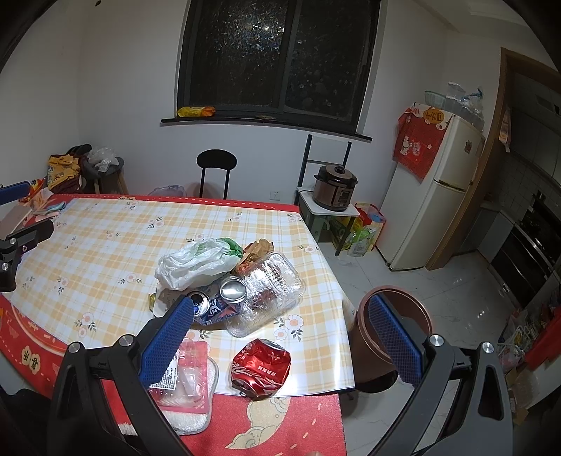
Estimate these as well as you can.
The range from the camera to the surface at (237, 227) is 2.2 feet.
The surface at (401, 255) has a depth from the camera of 5.1 feet.
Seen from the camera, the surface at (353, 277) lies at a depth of 5.1 feet.
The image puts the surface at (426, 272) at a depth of 5.6 feet.
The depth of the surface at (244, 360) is 1.1 feet.
